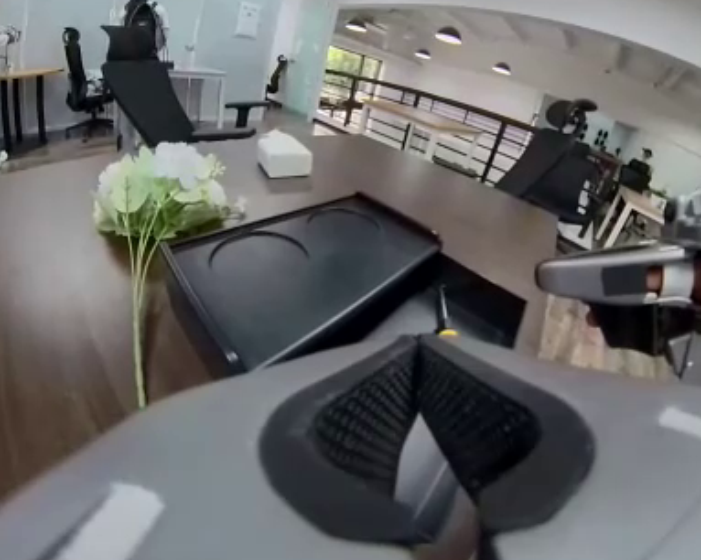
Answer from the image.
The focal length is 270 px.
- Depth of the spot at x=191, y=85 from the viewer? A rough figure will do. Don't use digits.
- two hundred seventy-four centimetres
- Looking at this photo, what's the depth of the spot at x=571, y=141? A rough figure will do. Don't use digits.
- seventy-five centimetres
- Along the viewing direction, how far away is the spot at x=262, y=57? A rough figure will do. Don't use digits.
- three hundred fourteen centimetres
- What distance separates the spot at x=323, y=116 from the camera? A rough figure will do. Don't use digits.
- four hundred thirty centimetres
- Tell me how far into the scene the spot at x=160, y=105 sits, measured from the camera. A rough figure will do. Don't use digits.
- one hundred two centimetres
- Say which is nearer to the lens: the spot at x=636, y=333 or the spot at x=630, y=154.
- the spot at x=636, y=333
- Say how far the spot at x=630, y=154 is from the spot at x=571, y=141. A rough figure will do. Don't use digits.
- three hundred sixty centimetres
